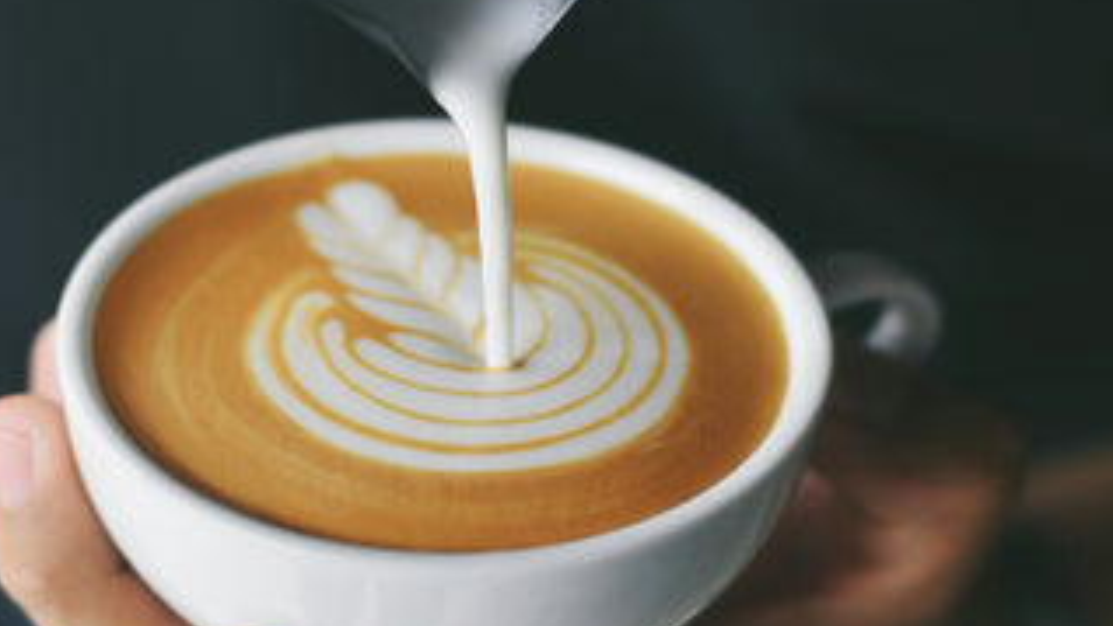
the white ceramic cup depth estimate (cm): 34.8
